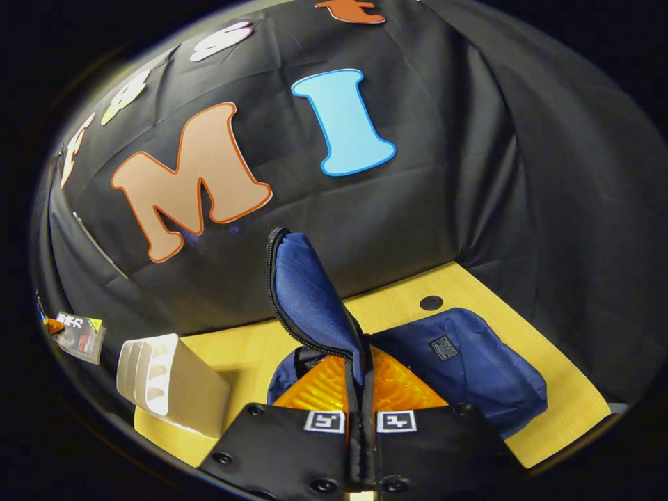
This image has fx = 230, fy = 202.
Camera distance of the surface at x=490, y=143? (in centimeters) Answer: about 40.3 centimeters
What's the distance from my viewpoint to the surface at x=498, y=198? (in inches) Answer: about 17.9 inches
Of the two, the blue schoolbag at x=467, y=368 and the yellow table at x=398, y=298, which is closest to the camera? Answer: the blue schoolbag
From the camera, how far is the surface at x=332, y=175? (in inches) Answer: about 17.3 inches
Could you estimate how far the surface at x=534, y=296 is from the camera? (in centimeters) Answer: about 48.2 centimeters
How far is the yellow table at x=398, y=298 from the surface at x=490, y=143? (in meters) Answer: about 0.528 meters
